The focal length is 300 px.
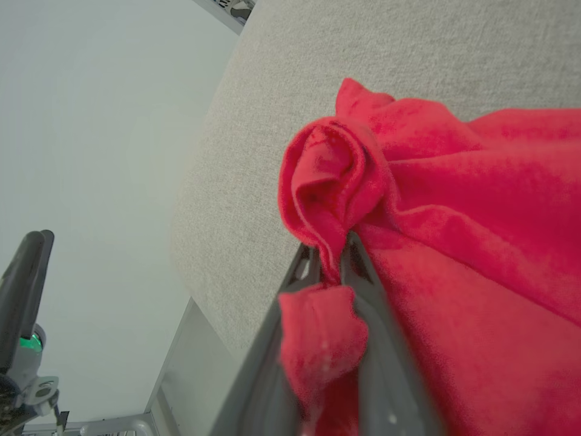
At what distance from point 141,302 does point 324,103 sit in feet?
2.530

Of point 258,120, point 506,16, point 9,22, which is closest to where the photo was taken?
point 506,16

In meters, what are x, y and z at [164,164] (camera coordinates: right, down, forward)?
(-0.351, -0.150, 0.868)

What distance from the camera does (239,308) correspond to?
0.258 m

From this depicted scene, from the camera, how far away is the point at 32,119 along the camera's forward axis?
630mm

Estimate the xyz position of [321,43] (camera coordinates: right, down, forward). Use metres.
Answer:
(0.028, -0.162, 0.273)

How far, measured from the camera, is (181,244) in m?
0.407

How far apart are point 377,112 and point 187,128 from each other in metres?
0.815

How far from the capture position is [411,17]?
18.8 centimetres

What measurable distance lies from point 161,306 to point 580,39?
2.979 feet

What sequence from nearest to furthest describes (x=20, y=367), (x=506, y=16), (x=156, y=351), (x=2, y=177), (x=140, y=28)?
(x=506, y=16)
(x=20, y=367)
(x=2, y=177)
(x=140, y=28)
(x=156, y=351)

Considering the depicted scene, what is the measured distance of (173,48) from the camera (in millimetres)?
779

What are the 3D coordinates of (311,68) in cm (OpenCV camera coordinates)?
(1.9, -13.7, 27.0)

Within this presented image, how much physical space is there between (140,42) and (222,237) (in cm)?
68.9

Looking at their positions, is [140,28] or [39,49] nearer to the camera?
[39,49]

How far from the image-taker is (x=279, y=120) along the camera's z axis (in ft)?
0.929

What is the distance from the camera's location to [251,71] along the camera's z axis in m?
0.404

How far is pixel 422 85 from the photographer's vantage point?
0.532 feet

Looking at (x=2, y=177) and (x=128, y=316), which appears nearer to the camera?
(x=2, y=177)

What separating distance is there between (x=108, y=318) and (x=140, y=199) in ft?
1.008

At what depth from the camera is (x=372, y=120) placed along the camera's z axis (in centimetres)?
14.1

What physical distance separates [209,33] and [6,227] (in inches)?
25.53

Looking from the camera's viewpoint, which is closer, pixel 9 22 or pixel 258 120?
pixel 258 120
